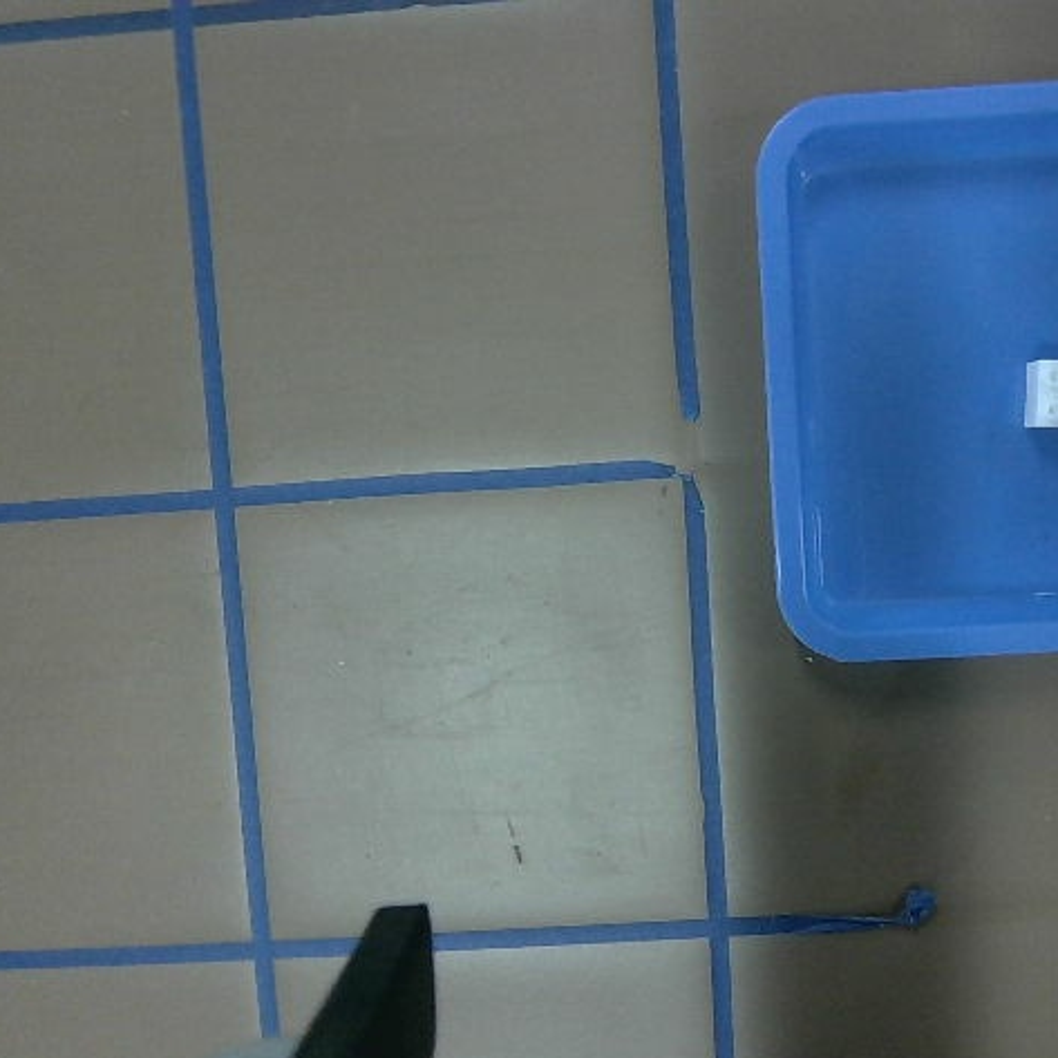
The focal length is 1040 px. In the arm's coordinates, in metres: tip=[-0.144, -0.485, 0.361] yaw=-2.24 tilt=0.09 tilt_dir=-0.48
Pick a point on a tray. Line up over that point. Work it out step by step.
Tray: at (953, 235)
Spot straight below the gripper: (718, 637)
Offset right in the image ≈ 0.120 m
Offset up in the image ≈ 0.198 m
Image right, in the arm's axes = (cos(yaw), sin(yaw)) = (cos(-2.24), sin(-2.24)) = (-0.620, -0.784)
Image up, in the arm's axes = (-sin(yaw), cos(yaw)) = (0.784, -0.620)
Move = offset right · image right + offset up · image up = 0.120 · (-0.620, -0.784) + 0.198 · (0.784, -0.620) = (0.081, -0.217) m
Target = tip + move = (-0.144, -0.485) + (0.081, -0.217) = (-0.063, -0.702) m
Length of the move = √(0.081² + (-0.217)²) = 0.232 m
Already lined up (within 0.02 m)? 0.232 ≥ 0.02, so no
